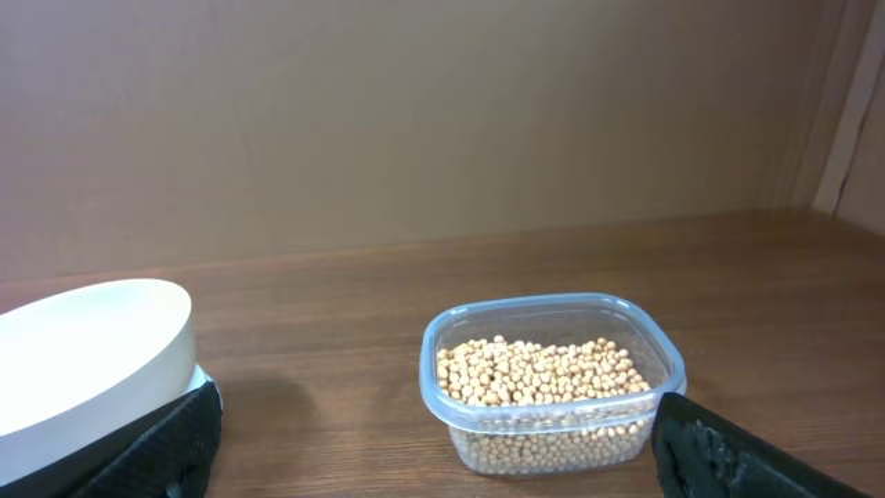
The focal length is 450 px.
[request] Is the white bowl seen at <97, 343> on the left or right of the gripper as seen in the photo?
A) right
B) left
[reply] B) left
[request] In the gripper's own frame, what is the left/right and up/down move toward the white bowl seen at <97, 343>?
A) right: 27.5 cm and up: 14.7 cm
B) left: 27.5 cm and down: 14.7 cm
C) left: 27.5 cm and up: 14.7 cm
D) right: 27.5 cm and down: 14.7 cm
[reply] B) left: 27.5 cm and down: 14.7 cm
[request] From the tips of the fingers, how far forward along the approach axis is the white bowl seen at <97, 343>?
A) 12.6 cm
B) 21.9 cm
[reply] B) 21.9 cm
